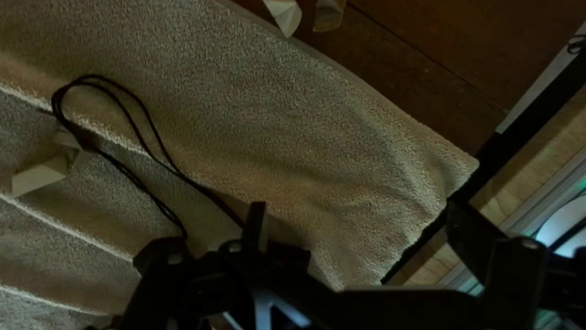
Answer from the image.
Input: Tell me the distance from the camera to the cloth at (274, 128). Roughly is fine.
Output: 0.37 metres
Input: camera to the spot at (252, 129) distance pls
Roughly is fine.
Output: 0.36 metres
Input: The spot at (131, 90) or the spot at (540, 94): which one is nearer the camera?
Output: the spot at (131, 90)
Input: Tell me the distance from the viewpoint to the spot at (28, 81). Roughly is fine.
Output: 0.31 metres
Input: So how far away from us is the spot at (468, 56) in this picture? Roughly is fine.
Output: 0.36 metres
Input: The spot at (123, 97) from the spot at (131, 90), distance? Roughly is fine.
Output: 0.01 metres
